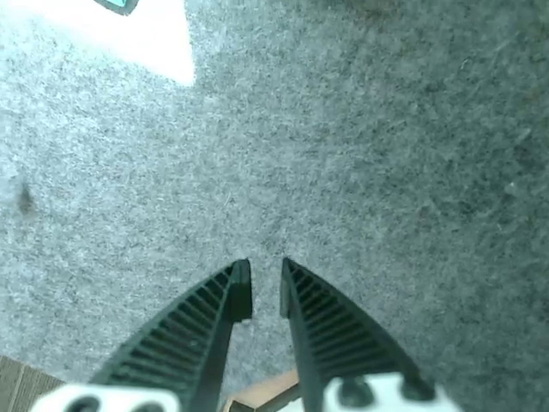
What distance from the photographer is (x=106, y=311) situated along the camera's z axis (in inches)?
9.09

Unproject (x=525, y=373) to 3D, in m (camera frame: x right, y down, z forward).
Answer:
(0.145, 0.096, 0.222)

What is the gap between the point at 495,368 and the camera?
0.22m

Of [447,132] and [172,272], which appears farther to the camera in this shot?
[172,272]

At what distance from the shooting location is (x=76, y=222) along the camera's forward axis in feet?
0.72

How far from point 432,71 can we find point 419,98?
0.01 m

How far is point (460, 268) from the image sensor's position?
211 millimetres

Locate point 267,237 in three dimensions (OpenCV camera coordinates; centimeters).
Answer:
(-0.3, 1.7, 21.4)

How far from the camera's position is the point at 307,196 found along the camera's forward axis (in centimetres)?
20.8

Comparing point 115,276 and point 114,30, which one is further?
point 115,276

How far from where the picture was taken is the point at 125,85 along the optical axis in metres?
0.20

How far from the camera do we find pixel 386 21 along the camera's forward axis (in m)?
0.19

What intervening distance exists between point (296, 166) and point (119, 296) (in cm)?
12.8

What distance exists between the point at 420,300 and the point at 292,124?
0.12m

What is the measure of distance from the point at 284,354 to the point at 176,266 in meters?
0.08

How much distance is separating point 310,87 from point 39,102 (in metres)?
0.14

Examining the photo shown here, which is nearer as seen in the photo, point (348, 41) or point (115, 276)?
point (348, 41)

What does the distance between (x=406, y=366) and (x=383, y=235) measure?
0.13 metres

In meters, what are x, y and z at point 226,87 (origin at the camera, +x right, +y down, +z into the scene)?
(-0.024, -0.061, 0.199)

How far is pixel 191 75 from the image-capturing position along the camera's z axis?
199 millimetres

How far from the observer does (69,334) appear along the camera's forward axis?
0.23m
